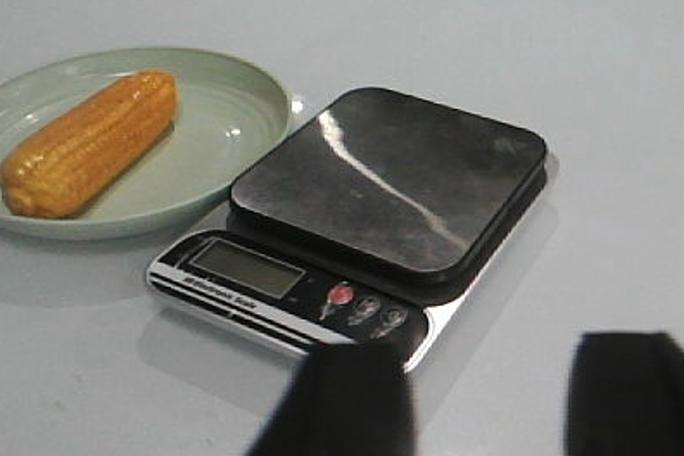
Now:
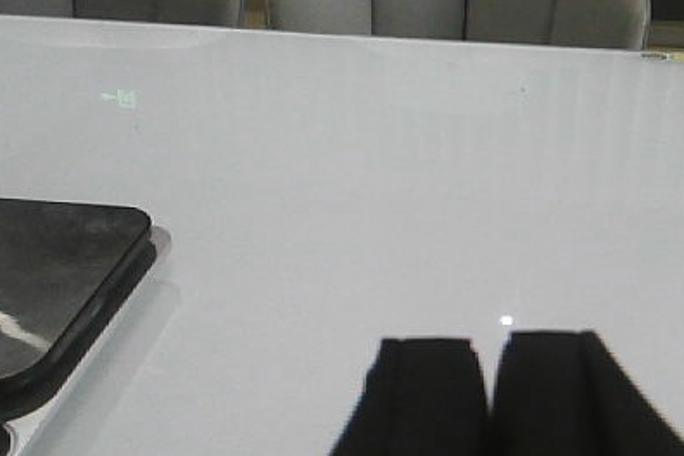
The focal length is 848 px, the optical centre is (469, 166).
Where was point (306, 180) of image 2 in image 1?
[680, 122]
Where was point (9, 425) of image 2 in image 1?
[428, 311]
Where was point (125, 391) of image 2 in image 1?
[510, 298]
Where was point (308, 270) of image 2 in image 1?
[675, 219]
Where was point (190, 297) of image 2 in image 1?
[567, 222]
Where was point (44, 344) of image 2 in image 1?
[462, 248]
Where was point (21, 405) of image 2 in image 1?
[438, 295]
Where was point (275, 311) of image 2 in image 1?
[641, 254]
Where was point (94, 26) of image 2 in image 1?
out of view
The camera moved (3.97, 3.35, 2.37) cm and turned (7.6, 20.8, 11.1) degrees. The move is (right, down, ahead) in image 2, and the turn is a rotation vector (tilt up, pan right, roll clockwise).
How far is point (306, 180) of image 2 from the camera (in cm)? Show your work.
Same point in image 1: (680, 122)
Lens distortion: small
Corrected for the turn = (680, 122) rotated by (-7.6, -20.8, -11.1) degrees = (368, 226)
Disparity in x = 368 − 306 = 62 px
Pixels from centre = 368 − 469 = -101 px
Depth = (focal length × move right − pixels from centre × move ahead) / disparity = (848 × 3.97 − (-101) × 2.37) / 62 = (3366.56 − (-239.37)) / 62 = 3605.93 / 62 = 58.2 cm
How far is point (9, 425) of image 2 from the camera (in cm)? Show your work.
Same point in image 1: (428, 311)
Lens distortion: small
Corrected for the turn = (428, 311) rotated by (-7.6, -20.8, -11.1) degrees = (139, 487)
Disparity in x = 139 − 9 = 130 px
Pixels from centre = 139 − 469 = -330 px
Depth = (focal length × move right − pixels from centre × move ahead) / disparity = (848 × 3.97 − (-330) × 2.37) / 130 = (3366.56 − (-782.1)) / 130 = 4148.66 / 130 = 31.9 cm
